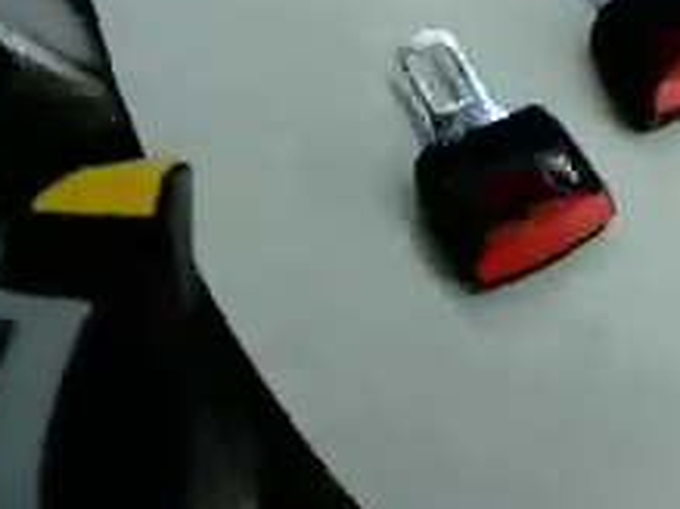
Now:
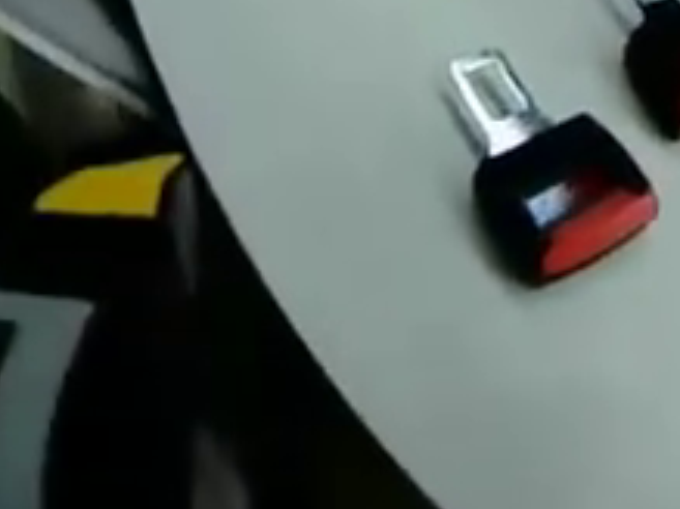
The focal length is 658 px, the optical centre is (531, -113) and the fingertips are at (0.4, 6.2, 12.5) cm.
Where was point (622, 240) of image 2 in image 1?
[578, 242]
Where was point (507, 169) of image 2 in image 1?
[451, 165]
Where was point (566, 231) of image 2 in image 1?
[512, 232]
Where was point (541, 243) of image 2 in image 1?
[486, 245]
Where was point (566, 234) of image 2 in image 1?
[513, 235]
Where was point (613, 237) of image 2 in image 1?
[566, 239]
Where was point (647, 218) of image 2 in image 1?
[604, 219]
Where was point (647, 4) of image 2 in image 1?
out of view
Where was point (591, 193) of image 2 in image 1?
[540, 192]
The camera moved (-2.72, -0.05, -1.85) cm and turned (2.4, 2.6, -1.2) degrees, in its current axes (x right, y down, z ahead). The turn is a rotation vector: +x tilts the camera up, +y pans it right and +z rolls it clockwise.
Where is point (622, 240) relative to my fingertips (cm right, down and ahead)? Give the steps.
Same point in image 1: (578, 242)
Lens distortion: too large to triangulate
Estimated depth ≈ 19.8 cm
Right of the camera ≈ 3.1 cm
Down from the camera ≈ 11.9 cm
Offset = (right, down, depth) - fingertips = (3.1, 11.9, 19.8) - (0.4, 6.2, 12.5) = (2.7, 5.7, 7.3) cm
Between the fingers? no
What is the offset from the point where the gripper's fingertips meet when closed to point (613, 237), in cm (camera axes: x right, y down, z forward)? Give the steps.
Same point in image 1: (566, 239)
Lens distortion: too large to triangulate
Estimated depth ≈ 19.3 cm
Right of the camera ≈ 2.7 cm
Down from the camera ≈ 11.5 cm
Offset = (right, down, depth) - fingertips = (2.7, 11.5, 19.3) - (0.4, 6.2, 12.5) = (2.3, 5.3, 6.8) cm
Between the fingers? no
